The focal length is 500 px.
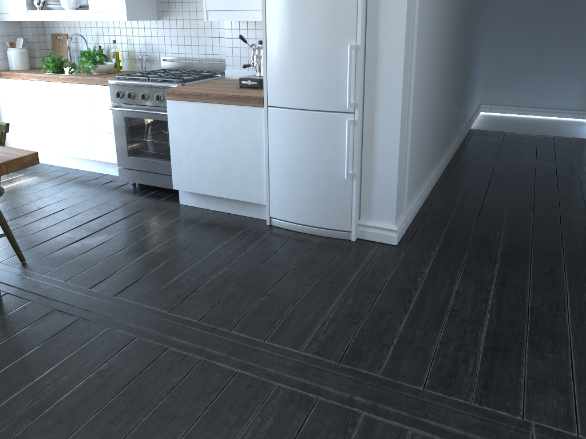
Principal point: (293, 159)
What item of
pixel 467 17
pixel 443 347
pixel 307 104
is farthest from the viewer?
pixel 467 17

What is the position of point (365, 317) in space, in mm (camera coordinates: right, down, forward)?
(342, 748, 2382)

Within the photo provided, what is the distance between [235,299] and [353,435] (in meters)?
0.99

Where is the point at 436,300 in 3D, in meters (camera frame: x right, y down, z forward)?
(0.71, 0.70, 2.50)

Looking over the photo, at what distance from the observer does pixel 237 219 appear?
11.5 feet

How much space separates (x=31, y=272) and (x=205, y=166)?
4.11 feet

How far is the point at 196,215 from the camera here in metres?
3.59

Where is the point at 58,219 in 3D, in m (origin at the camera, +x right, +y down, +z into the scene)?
(-1.64, 0.42, 3.53)

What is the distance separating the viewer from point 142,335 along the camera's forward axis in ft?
7.35

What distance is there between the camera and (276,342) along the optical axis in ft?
7.20

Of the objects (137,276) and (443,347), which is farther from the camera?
(137,276)

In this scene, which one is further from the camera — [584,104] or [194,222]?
[584,104]

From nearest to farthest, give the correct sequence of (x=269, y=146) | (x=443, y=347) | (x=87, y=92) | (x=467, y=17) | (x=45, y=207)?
(x=443, y=347) → (x=269, y=146) → (x=45, y=207) → (x=87, y=92) → (x=467, y=17)

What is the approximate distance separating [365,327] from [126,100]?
103 inches

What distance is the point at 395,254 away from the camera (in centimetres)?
299

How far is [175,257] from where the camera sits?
2.96m

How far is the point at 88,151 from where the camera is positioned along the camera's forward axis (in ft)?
14.7

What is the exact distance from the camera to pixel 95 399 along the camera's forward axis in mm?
1871

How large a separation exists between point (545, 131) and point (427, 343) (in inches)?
192

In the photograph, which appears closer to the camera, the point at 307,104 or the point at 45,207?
the point at 307,104

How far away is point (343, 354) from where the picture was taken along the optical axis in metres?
2.12

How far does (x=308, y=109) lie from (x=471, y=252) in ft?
4.25

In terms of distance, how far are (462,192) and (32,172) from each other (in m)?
3.77
